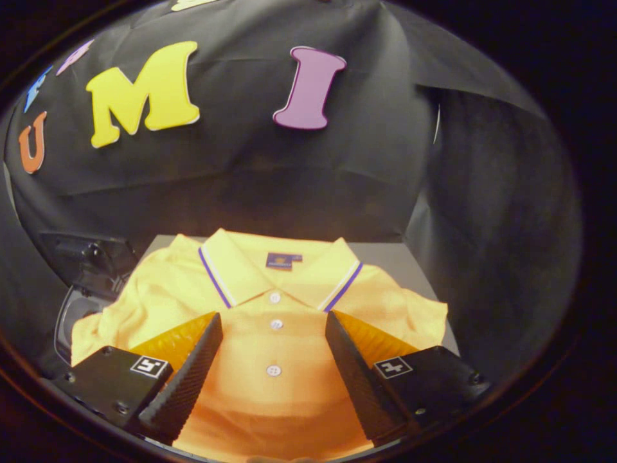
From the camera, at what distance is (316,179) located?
1.934 feet

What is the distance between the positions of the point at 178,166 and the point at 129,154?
0.173 meters

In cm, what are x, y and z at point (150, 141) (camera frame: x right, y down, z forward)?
(-40.4, -28.2, 37.2)

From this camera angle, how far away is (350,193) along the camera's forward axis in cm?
60.5

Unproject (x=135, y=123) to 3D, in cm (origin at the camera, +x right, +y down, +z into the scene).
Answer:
(-42.6, -33.1, 31.2)

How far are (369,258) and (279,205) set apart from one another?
1.443ft

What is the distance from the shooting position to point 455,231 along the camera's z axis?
1.422 ft

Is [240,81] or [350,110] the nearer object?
[240,81]

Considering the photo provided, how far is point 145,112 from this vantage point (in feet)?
0.996

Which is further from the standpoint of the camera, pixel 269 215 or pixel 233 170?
pixel 269 215

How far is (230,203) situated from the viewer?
1.920 feet

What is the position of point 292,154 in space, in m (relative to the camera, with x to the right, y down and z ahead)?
(-0.039, -0.240, 0.524)

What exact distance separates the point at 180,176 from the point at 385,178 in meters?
0.574

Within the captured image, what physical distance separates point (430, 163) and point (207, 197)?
2.133ft

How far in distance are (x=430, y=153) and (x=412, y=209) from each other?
204mm

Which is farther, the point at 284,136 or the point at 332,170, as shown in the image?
the point at 332,170

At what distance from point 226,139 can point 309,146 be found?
221 mm

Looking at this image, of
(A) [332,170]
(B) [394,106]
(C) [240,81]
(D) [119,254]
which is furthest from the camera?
(A) [332,170]

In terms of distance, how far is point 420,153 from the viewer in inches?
18.02

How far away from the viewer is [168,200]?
0.515m

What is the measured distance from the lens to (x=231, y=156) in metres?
0.485

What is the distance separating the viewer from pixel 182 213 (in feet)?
1.837

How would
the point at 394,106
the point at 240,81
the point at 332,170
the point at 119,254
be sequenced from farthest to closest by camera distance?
the point at 332,170 > the point at 394,106 > the point at 240,81 > the point at 119,254
